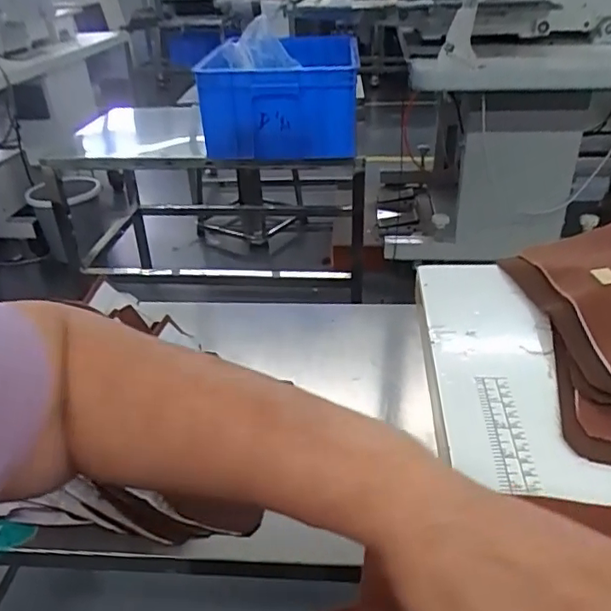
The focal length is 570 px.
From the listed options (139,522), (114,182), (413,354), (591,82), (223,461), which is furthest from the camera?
(114,182)

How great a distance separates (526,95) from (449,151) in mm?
773

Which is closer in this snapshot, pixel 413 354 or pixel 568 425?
pixel 568 425

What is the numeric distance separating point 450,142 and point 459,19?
33.98 inches

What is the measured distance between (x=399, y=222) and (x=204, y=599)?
146.9 centimetres

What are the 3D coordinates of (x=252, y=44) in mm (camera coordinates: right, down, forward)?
(-136, -669, 1455)

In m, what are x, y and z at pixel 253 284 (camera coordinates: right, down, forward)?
(-0.147, -0.059, 1.593)

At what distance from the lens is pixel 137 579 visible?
1059mm

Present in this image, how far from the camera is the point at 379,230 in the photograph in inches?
83.97

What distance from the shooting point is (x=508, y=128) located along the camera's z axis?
1.731 meters

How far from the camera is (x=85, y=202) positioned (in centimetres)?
197.7

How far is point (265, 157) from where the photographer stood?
1344 millimetres

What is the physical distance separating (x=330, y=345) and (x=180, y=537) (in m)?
0.482

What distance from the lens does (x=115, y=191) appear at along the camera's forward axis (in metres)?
2.742

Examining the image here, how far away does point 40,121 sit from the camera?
210.4 cm

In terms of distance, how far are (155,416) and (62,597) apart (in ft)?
3.085

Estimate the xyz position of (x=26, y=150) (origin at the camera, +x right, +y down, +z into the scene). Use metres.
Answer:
(-1.050, -0.585, 2.137)

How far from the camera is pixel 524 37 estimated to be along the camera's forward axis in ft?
6.020

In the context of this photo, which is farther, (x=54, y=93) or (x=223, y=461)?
(x=54, y=93)

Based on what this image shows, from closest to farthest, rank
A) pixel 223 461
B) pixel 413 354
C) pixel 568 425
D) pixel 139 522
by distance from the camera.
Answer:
pixel 223 461 < pixel 568 425 < pixel 139 522 < pixel 413 354

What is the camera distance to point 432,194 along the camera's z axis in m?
2.380

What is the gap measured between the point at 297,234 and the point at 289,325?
4.087 feet

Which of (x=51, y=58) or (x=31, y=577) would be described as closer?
(x=31, y=577)
